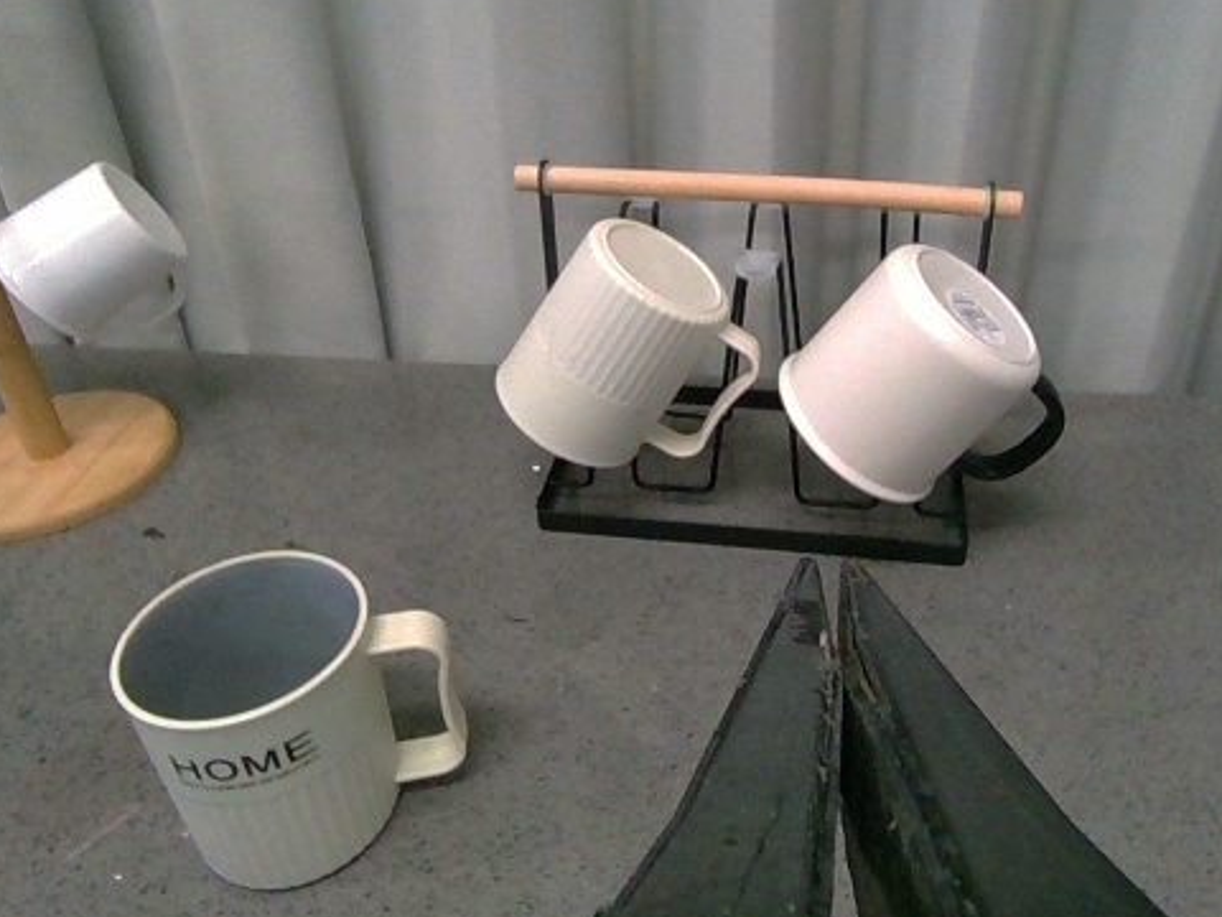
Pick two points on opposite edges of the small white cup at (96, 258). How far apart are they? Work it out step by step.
Actual size ≈ 8.2 cm
Edge pixels: (22, 301), (168, 218)
Size in the image = √((168 − 22)² + (301 − 218)²) = 168 px
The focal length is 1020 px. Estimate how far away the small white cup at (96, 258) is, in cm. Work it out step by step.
Distance = focal length × actual size / size in the image = 1020 × 8.2 / 168 = 49.8 cm
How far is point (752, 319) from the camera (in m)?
0.527
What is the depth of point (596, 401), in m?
0.472
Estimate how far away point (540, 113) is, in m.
0.601
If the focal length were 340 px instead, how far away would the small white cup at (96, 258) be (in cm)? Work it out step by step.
Distance = focal length × actual size / size in the image = 340 × 8.2 / 168 = 16.6 cm
